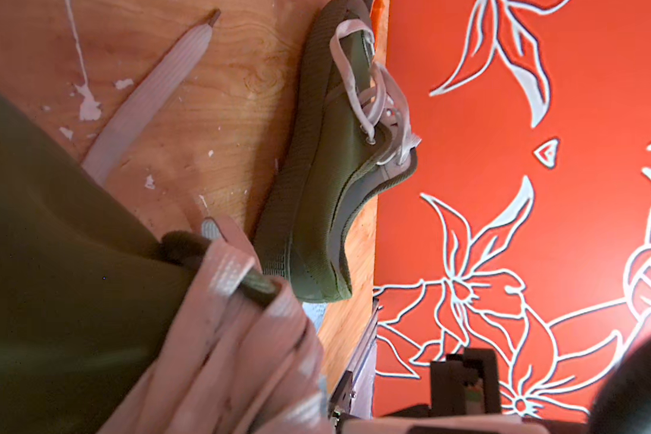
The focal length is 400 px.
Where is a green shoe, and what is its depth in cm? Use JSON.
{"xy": [350, 156], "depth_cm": 29.3}
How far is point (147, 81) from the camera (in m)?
0.18
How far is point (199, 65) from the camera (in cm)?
21.8
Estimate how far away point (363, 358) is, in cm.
71.7
